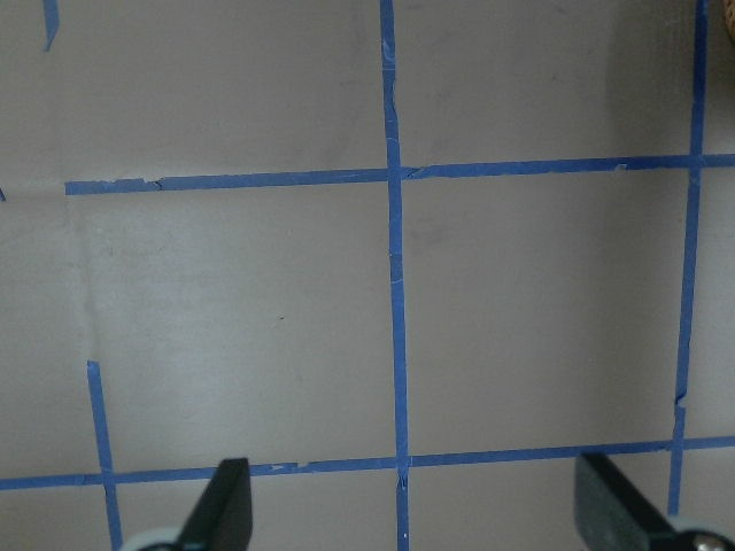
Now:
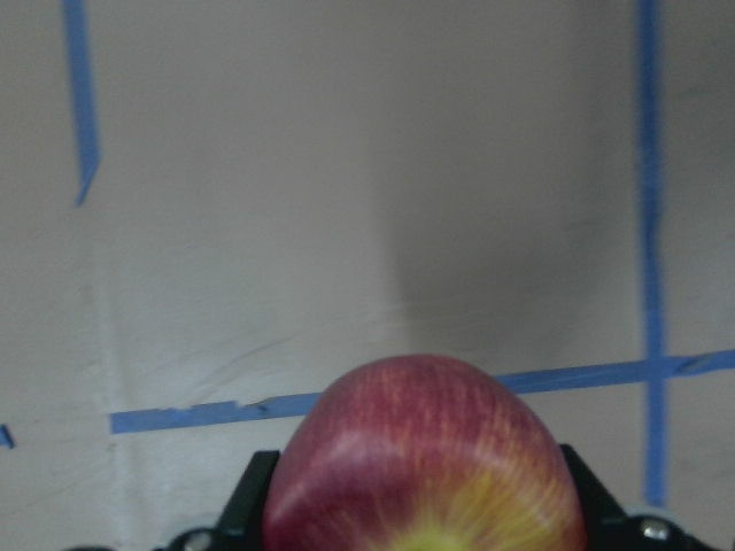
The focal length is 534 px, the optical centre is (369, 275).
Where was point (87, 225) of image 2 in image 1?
[51, 64]
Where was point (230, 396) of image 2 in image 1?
[138, 177]
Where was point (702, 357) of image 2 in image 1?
[422, 168]
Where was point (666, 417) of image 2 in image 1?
[401, 204]
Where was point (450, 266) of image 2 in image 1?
[273, 103]
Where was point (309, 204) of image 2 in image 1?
[187, 59]
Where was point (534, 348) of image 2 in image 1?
[323, 156]
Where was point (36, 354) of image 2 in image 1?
[18, 144]
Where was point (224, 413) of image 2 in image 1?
[134, 188]
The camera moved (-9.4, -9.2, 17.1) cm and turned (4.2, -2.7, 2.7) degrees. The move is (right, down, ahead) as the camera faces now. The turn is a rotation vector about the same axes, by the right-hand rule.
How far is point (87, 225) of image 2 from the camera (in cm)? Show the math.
Same point in image 1: (51, 64)
Lens distortion: small
Corrected for the turn = (51, 64) rotated by (-4.2, 2.7, -2.7) degrees = (83, 127)
Disparity in y = 127 − 225 = -98 px
Pixels from centre = 127 − 275 = -148 px
Depth = (focal length × move down − pixels from centre × move ahead) ÷ disparity = (534 × (-9.2) − (-148) × 17.1) ÷ (-98) = (-4912.8 − (-2530.8)) ÷ (-98) = -2382 ÷ (-98) = 24.3 cm
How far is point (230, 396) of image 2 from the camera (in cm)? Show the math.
Same point in image 1: (138, 177)
Lens distortion: small
Corrected for the turn = (138, 177) rotated by (-4.2, 2.7, -2.7) degrees = (166, 228)
Disparity in y = 228 − 396 = -168 px
Pixels from centre = 228 − 275 = -47 px
Depth = (focal length × move down − pixels from centre × move ahead) ÷ disparity = (534 × (-9.2) − (-47) × 17.1) ÷ (-168) = (-4912.8 − (-803.7)) ÷ (-168) = -4109.1 ÷ (-168) = 24.5 cm
